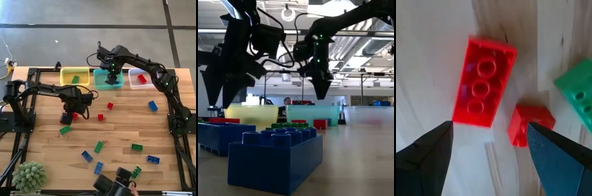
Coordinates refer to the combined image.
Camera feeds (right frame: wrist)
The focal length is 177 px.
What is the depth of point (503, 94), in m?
0.152
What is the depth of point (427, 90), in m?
0.145
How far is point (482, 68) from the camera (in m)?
0.118
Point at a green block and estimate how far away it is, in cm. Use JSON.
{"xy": [591, 96], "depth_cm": 13.3}
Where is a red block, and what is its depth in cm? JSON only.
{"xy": [483, 82], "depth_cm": 12.1}
